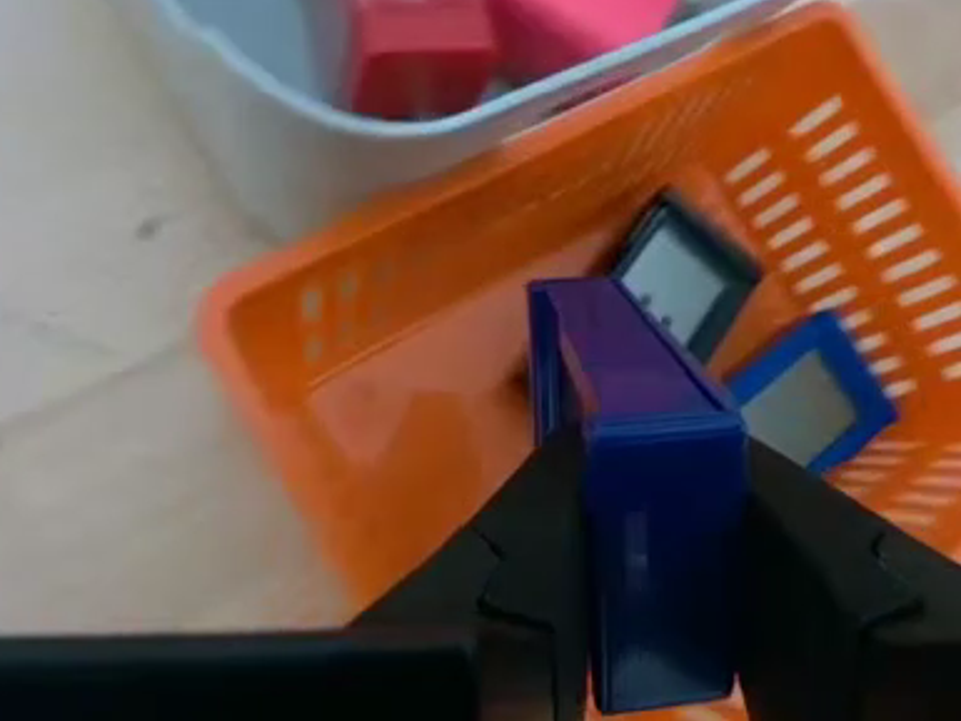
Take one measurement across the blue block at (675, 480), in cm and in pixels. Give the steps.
Actual span: about 1.6 cm
Edges: (583, 500), (746, 466)
Span in pixels = sqrt((746 - 583)^2 + (500 - 466)^2) = 167 px
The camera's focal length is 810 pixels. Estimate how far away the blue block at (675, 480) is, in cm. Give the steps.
Distance from the camera = focal length * actual span / span in pixels = 810 * 1.6 / 167 = 7.8 cm
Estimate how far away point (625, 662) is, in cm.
8.1
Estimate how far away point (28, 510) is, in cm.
15.7
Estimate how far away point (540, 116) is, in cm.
13.9
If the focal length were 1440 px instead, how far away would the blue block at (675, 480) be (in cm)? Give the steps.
Distance from the camera = focal length * actual span / span in pixels = 1440 * 1.6 / 167 = 13.8 cm
